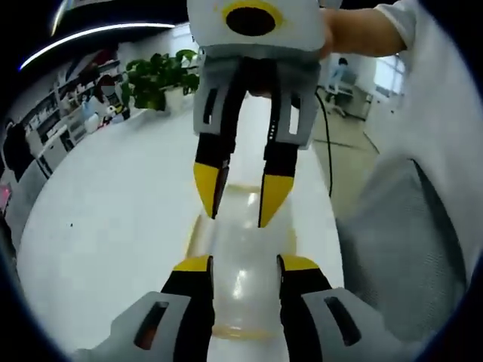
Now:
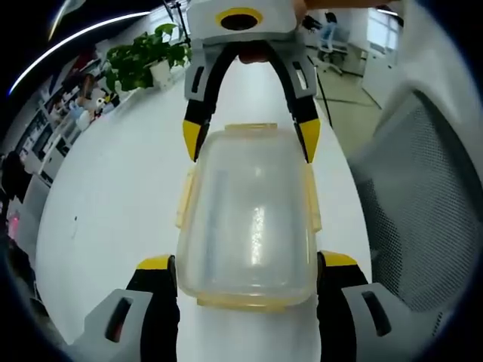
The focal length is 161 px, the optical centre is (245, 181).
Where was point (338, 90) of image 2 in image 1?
[340, 134]
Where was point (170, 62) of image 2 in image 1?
[184, 90]
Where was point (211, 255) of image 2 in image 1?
hidden
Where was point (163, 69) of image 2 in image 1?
[177, 95]
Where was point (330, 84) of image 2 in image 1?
[333, 126]
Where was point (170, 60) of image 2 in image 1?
[185, 88]
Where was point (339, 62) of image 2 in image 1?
[343, 105]
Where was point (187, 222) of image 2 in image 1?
hidden
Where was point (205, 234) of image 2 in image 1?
hidden
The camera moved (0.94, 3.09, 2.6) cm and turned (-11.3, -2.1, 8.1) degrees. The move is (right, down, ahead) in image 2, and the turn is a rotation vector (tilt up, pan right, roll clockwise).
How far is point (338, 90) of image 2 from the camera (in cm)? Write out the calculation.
In image 1: (340, 134)
Lens distortion: too large to triangulate
Depth ≈ 178.8 cm
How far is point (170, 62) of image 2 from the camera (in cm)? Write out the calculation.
In image 1: (184, 90)
Lens distortion: too large to triangulate
Depth ≈ 44.5 cm
